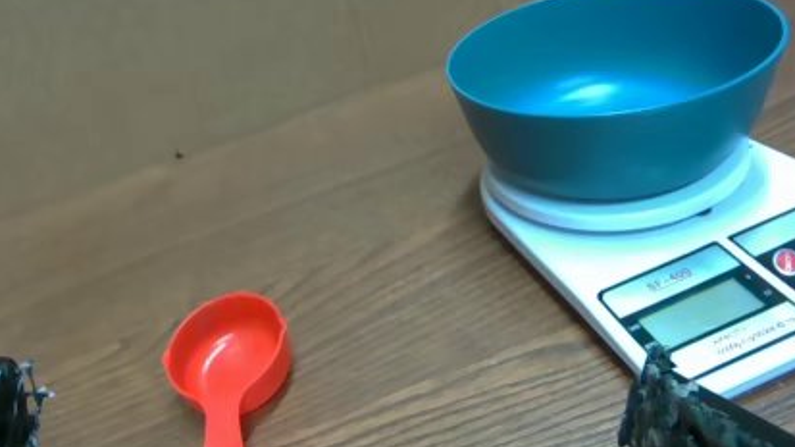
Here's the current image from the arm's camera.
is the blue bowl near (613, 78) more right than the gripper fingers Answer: Yes.
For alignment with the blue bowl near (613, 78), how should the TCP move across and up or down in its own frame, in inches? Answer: 7.1 inches right and 2.0 inches down.
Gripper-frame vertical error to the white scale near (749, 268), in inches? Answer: 3.6 inches down.
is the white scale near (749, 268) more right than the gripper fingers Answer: Yes.
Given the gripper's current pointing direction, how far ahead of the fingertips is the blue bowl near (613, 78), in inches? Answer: 12.7 inches.
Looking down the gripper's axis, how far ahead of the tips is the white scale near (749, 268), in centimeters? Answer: 16.5 centimeters.
